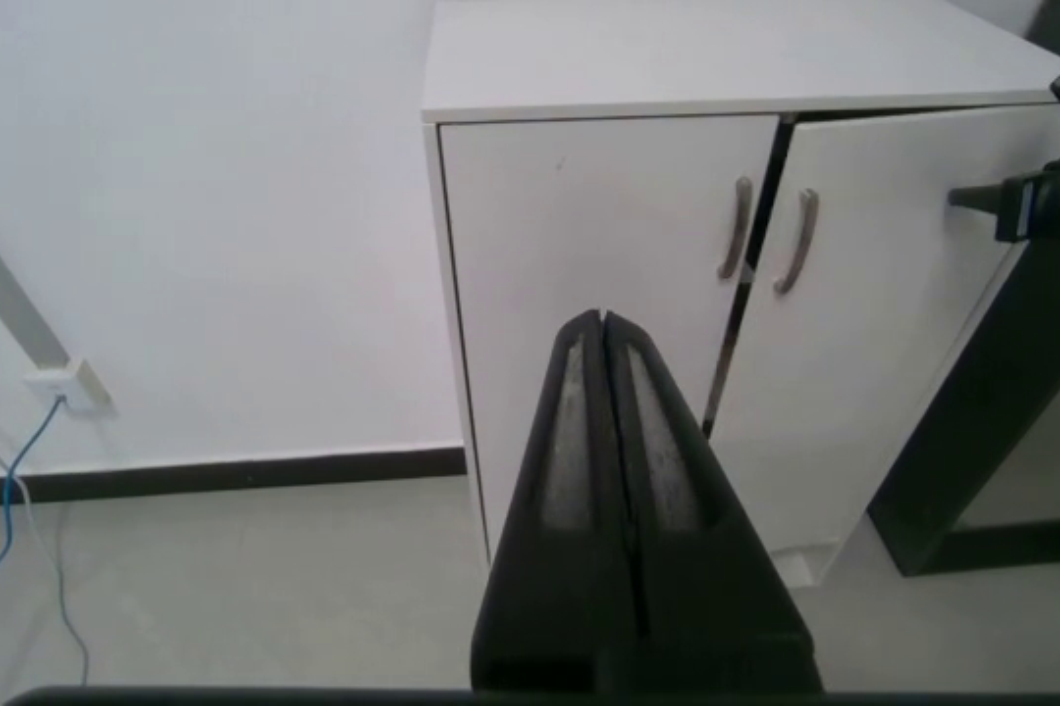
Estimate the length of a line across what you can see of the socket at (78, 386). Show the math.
Real size ~ 8.5 cm
Edge pixels: (42, 399), (100, 380)
Size in the image = sqrt((100 - 42)**2 + (399 - 380)**2) = 61 px
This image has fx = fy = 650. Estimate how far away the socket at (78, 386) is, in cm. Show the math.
Depth = focal length * real size / size in the image = 650 * 8.5 / 61 = 90.6 cm
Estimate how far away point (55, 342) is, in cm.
85.7
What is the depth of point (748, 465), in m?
0.752
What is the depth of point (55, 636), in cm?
93.5
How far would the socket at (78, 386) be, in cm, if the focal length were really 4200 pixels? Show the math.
Depth = focal length * real size / size in the image = 4200 * 8.5 / 61 = 585.2 cm
